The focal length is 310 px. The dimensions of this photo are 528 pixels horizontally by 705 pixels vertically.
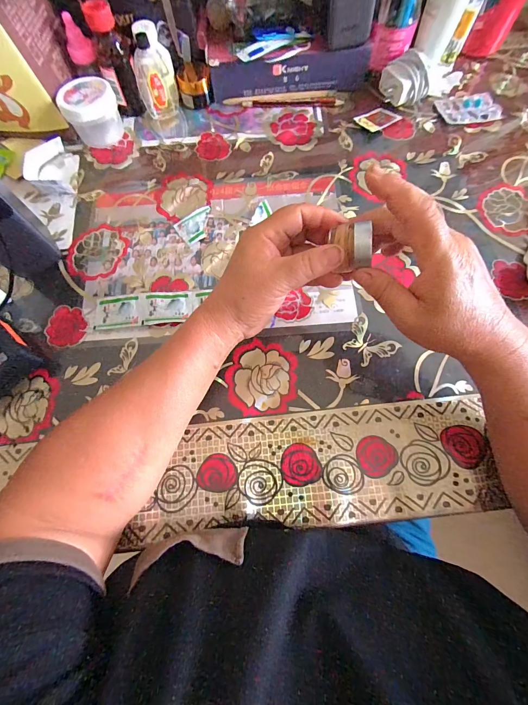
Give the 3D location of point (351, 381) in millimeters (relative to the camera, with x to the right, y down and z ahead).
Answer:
(87, 29, 307)

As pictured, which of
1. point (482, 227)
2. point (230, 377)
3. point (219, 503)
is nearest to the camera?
point (219, 503)

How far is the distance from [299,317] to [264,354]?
56 mm

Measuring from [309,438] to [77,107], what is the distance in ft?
1.517

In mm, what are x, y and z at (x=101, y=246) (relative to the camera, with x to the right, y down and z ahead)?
(-194, -127, 367)

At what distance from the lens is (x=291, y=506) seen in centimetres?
27.3

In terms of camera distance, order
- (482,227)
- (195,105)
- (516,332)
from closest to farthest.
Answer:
1. (516,332)
2. (482,227)
3. (195,105)

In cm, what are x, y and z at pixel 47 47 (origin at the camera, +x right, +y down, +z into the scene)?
(-25.5, -35.9, 36.1)

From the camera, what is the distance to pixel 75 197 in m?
0.389

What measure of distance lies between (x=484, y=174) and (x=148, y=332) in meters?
0.453

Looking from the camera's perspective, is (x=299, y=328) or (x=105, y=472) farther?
(x=299, y=328)

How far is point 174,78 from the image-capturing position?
407mm

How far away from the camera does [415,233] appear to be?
0.190 m

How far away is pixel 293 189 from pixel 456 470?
357 mm

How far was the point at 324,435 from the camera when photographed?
291 mm

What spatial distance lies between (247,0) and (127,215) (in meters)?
0.293

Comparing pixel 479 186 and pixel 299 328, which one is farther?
pixel 479 186

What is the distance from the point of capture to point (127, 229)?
37.2cm

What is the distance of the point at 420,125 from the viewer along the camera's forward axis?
1.342 ft

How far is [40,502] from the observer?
0.683ft

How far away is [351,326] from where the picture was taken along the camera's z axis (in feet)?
1.066

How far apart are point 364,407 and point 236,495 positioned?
0.477 ft

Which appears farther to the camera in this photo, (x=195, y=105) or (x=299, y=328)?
(x=195, y=105)
